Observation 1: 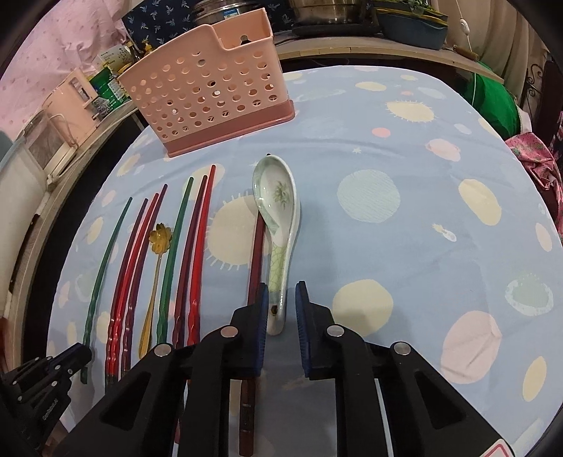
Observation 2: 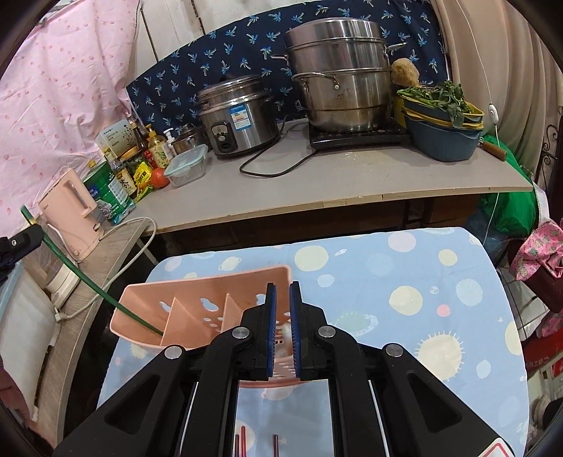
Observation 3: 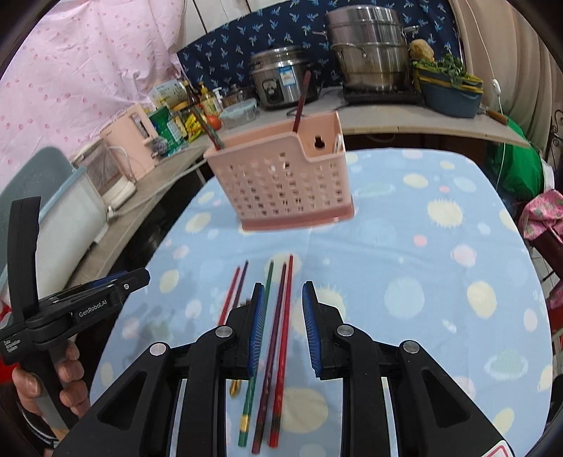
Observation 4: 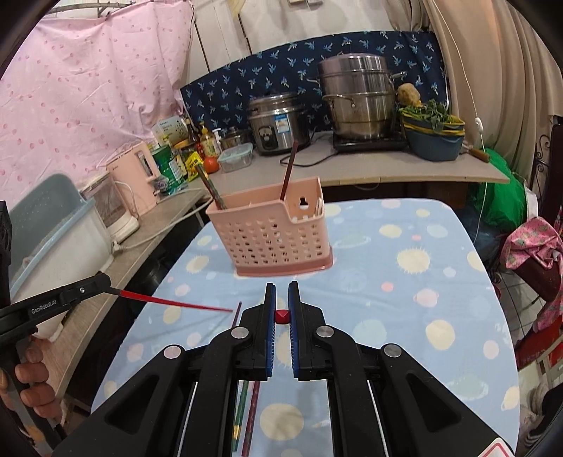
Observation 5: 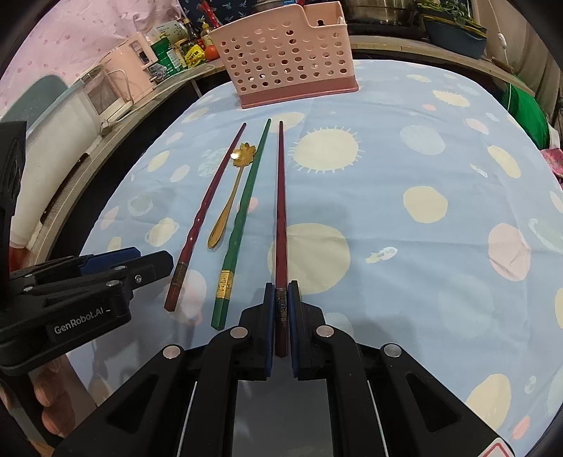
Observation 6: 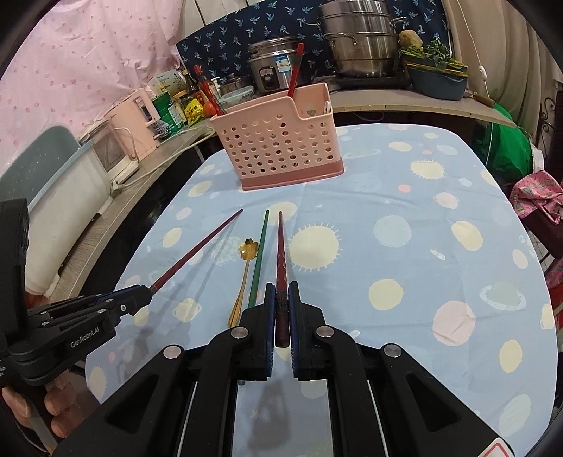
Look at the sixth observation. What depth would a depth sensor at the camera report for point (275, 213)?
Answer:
0.319m
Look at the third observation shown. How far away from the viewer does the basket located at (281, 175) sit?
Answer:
0.273m
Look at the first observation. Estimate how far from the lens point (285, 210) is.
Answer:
0.148m
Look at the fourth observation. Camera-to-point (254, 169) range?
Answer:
0.809m
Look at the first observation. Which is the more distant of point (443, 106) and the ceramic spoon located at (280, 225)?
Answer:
Point (443, 106)
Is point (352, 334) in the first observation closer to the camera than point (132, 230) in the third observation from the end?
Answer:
Yes
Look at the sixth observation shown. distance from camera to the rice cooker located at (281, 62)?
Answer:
0.649m
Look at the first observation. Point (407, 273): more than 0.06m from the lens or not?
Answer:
Yes
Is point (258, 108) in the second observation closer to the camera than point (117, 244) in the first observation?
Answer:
No
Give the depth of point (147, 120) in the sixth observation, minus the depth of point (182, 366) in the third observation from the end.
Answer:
0.542m
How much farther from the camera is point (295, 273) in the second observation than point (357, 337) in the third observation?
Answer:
0.262m
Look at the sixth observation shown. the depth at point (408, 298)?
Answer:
0.180m
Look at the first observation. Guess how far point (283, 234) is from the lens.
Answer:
0.145m
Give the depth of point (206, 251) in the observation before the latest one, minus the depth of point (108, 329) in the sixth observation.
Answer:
0.074m
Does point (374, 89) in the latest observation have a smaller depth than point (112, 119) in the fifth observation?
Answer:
No
